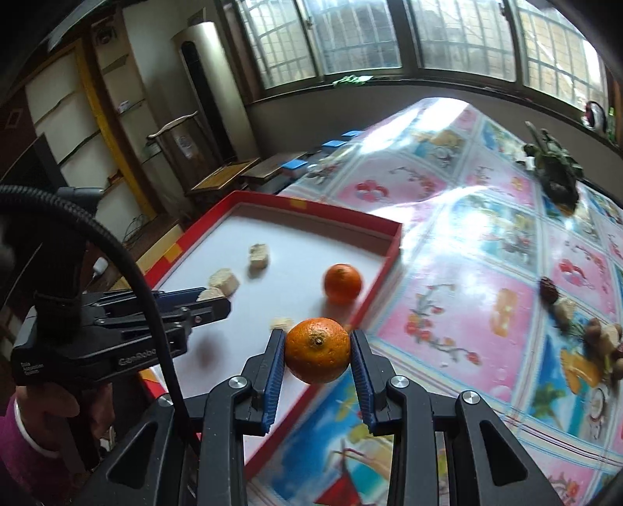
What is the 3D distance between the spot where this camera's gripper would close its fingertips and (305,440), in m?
0.083

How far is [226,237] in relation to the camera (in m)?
0.318

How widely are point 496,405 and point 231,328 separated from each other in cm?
23.9

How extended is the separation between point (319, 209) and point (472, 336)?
217 millimetres

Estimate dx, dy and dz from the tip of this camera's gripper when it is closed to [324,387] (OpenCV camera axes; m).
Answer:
(0.007, 0.048, 0.041)

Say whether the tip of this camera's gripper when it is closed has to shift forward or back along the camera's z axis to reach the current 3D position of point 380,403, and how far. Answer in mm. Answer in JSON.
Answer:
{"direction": "back", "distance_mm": 58}

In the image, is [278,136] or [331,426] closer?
[331,426]

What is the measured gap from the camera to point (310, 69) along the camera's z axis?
130.9cm

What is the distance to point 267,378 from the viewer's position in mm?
81

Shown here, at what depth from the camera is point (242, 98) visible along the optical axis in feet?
5.067

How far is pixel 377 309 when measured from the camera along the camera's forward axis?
0.676 feet

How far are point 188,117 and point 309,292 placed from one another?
5.755 ft

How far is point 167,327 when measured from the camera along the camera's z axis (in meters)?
0.124

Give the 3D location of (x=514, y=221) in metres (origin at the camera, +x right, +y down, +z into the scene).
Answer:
(0.267, -0.073, 0.231)

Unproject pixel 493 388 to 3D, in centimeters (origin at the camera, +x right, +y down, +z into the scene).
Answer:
(13.6, 8.5, 13.0)

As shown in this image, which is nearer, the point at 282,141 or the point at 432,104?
the point at 432,104

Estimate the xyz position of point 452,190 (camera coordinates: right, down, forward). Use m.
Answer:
(0.209, -0.130, 0.300)

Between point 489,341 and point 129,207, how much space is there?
2214 mm

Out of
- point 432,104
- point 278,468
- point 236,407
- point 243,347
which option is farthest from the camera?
point 432,104

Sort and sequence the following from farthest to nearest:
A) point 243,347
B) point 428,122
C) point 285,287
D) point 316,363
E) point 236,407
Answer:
1. point 428,122
2. point 285,287
3. point 243,347
4. point 316,363
5. point 236,407

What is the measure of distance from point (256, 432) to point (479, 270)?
240 mm

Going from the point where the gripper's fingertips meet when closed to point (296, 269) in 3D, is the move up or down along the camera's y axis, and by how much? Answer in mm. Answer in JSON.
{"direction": "up", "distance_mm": 43}

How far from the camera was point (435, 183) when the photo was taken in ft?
1.014

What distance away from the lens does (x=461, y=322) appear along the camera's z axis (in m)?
0.175

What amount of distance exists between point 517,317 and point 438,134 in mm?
355

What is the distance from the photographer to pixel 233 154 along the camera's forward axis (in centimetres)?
163.6

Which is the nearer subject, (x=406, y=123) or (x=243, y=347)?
(x=243, y=347)
